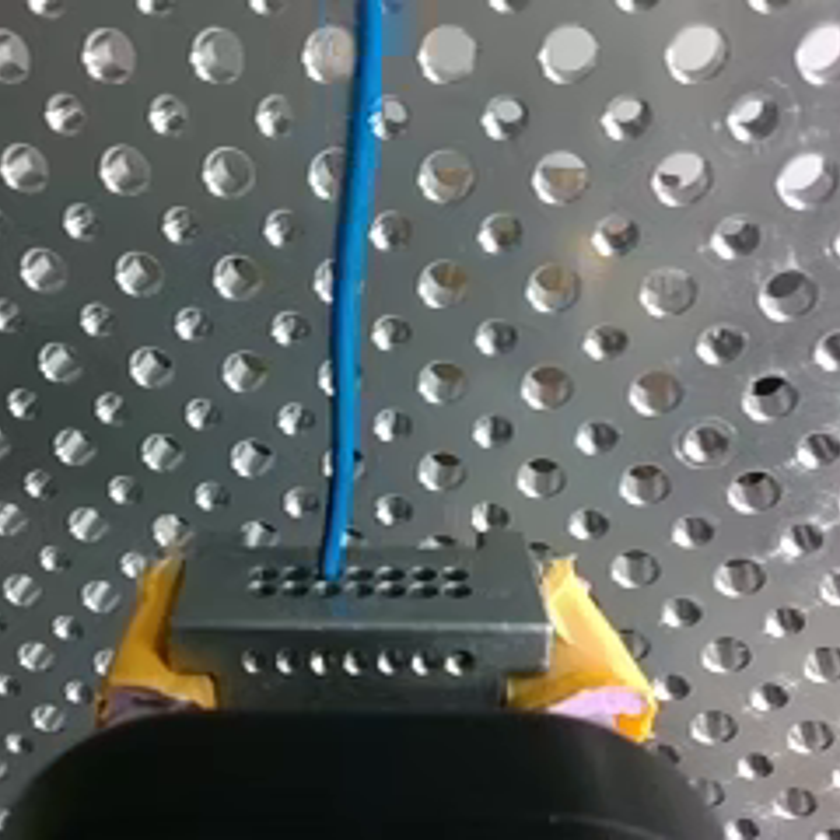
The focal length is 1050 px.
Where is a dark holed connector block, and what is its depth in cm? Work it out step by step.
Position in the image: (407, 635)
Edge pixels: (173, 623), (551, 623)
Size in pixels = 551 - 173 = 378 px
Real size ~ 4.1 cm
Distance = focal length * real size / size in pixels = 1050 * 4.1 / 378 = 11.4 cm
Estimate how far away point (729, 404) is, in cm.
19.7
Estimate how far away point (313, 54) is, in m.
0.18
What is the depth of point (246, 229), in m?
0.20
